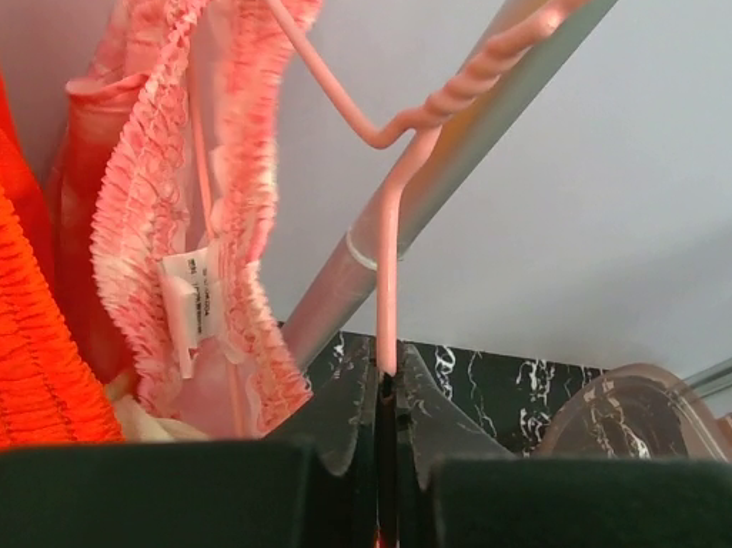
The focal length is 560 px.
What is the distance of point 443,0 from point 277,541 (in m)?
0.318

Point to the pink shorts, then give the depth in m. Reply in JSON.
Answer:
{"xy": [139, 210], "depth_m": 0.211}

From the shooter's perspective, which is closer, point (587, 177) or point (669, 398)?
point (587, 177)

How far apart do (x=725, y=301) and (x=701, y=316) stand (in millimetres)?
36

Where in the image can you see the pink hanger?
(388, 253)

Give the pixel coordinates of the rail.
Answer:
(511, 110)

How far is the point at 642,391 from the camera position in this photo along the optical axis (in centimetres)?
65.8

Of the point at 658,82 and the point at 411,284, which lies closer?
the point at 658,82

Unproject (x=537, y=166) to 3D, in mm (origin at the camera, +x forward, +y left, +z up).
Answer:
(414, -130, 81)

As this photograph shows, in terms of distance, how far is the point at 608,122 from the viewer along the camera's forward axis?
1.243 ft

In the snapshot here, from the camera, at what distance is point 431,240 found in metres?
0.491

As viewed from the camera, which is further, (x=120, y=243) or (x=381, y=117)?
(x=381, y=117)

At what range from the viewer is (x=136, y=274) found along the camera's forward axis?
213 mm

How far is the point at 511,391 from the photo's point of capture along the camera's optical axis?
0.679m

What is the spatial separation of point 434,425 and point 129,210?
0.160 metres

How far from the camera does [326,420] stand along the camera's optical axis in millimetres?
95

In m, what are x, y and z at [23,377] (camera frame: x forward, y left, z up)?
(0.168, 0.101, -0.031)

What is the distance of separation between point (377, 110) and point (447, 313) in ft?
0.973

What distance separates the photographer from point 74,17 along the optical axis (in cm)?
30.6

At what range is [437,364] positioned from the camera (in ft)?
2.152
